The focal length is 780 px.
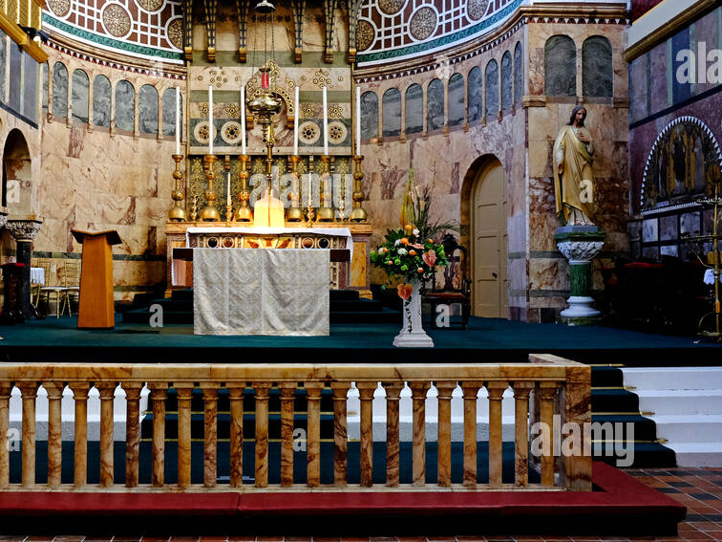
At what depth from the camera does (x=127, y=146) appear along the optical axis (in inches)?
579

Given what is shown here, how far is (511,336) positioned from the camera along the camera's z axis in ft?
30.9

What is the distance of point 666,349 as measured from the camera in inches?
297

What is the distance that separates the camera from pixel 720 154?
10234 mm

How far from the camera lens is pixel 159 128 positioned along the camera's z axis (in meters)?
15.2

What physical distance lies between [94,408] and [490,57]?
978 cm

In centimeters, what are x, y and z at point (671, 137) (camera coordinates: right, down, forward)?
(443, -193, 1155)

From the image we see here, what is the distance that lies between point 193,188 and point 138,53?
289 cm

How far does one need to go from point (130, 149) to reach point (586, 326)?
29.2ft

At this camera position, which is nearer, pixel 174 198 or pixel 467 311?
pixel 467 311

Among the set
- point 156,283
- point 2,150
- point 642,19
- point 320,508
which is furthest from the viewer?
point 156,283

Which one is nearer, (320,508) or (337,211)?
(320,508)

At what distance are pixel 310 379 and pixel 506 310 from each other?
378 inches

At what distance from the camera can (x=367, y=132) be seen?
15.8 metres

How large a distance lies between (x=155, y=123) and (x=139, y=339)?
828cm

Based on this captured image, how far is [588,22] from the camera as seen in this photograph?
13.0 meters

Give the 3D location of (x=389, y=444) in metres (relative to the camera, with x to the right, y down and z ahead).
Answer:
(0.16, 1.03, 4.74)

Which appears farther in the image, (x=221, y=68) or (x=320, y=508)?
(x=221, y=68)

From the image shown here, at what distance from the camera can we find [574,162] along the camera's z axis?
39.3 feet

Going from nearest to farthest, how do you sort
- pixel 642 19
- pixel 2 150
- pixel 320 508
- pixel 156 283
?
pixel 320 508 → pixel 2 150 → pixel 642 19 → pixel 156 283

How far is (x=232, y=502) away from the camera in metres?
4.46

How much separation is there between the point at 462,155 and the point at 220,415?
9130 millimetres

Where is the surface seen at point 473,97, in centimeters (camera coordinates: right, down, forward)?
(202, -317, 1434)
